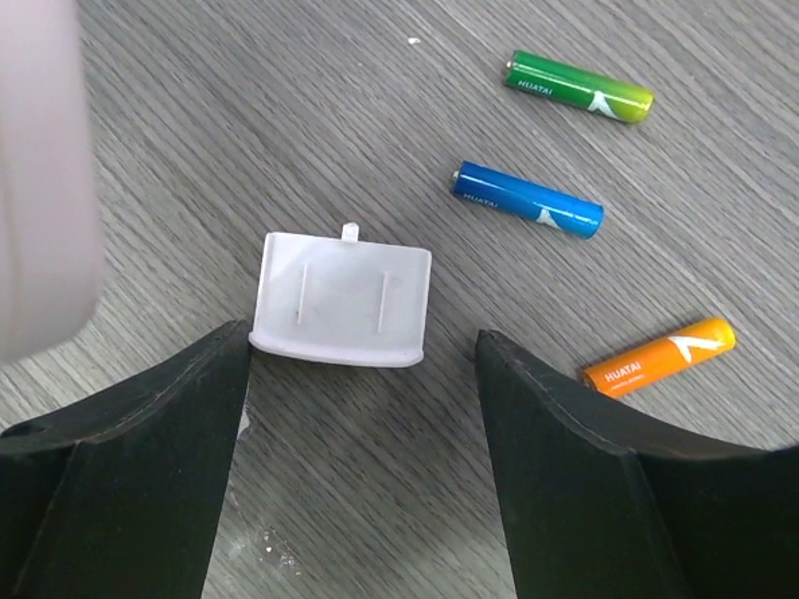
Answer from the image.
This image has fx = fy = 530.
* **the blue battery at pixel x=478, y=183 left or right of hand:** Right
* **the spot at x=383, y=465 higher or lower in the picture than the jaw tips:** Lower
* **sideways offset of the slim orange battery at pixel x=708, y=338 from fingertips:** Right: 10 centimetres
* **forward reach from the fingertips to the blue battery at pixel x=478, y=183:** 3 centimetres
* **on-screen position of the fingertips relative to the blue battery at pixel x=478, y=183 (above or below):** Below
